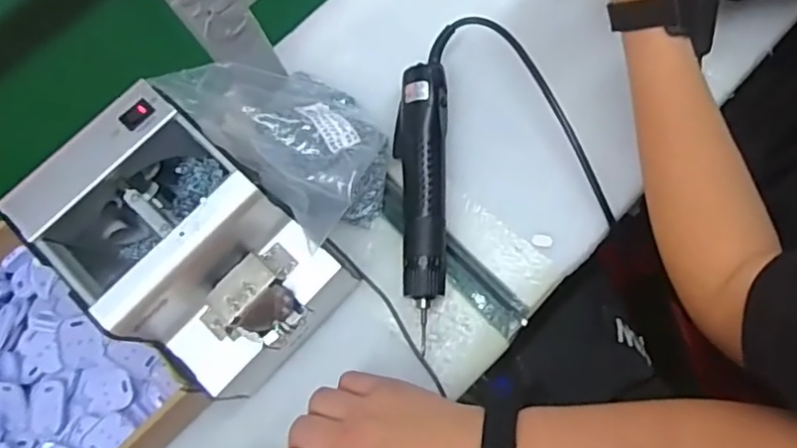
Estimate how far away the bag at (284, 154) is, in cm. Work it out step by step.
Edge pixels: (215, 63), (367, 216)
Physical span across the line of sight ≈ 16.6 cm
Span in pixels = √((367 − 215)² + (216 − 63)²) = 216 px
Focal length ≈ 620 px
Distance from the camera = focal length × physical span ÷ span in pixels = 620 × 16.6 ÷ 216 = 47.6 cm
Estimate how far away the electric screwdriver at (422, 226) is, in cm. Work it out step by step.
Edge pixels: (426, 62), (422, 356)
Physical span across the line of sight ≈ 24.5 cm
Span in pixels = √((426 − 422)² + (356 − 62)²) = 294 px
Distance from the camera = focal length × physical span ÷ span in pixels = 620 × 24.5 ÷ 294 = 51.7 cm
